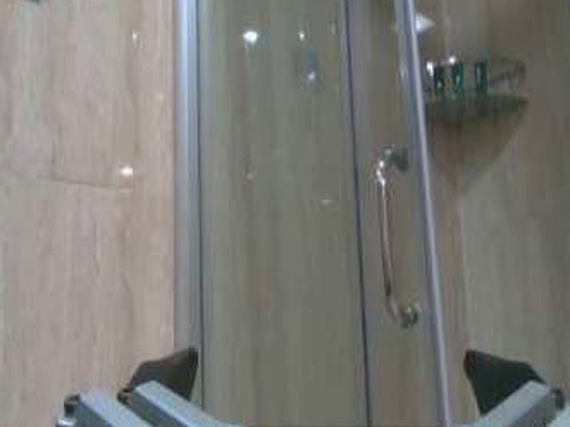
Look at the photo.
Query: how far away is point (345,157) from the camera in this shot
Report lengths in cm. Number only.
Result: 72.0
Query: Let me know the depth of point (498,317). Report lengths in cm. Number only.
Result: 143.2
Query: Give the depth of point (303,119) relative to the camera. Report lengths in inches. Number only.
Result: 31.4
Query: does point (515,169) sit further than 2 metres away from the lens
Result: Nope
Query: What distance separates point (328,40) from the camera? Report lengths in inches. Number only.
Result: 30.3
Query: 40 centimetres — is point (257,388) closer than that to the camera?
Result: Nope
